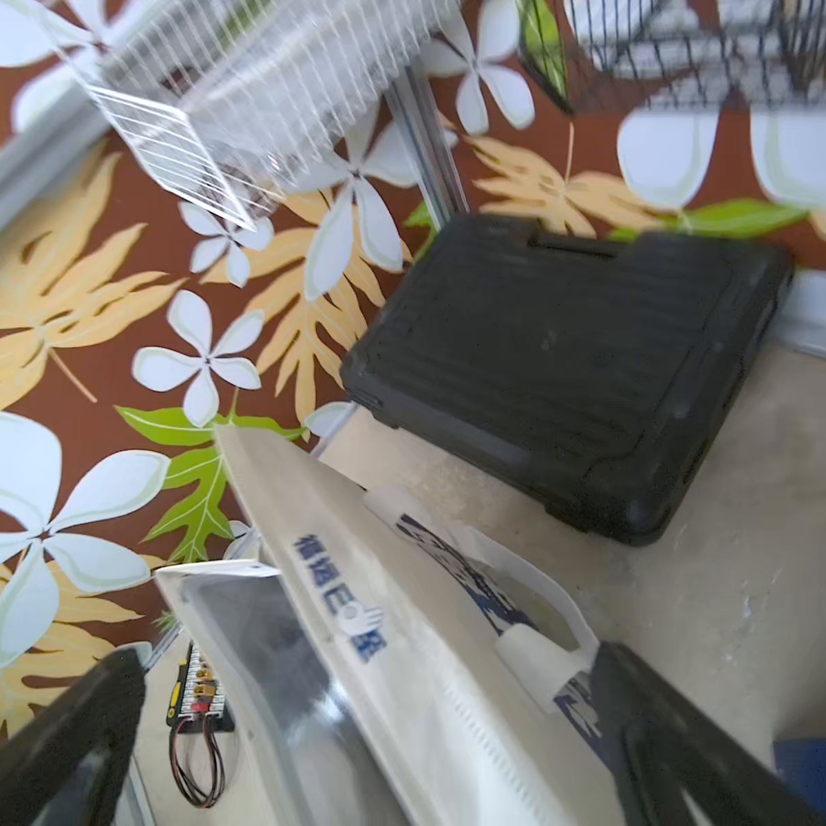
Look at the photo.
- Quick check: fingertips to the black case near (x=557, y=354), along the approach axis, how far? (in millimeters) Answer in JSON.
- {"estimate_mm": 349}
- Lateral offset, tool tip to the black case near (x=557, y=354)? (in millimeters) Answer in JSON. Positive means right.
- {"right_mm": 177}
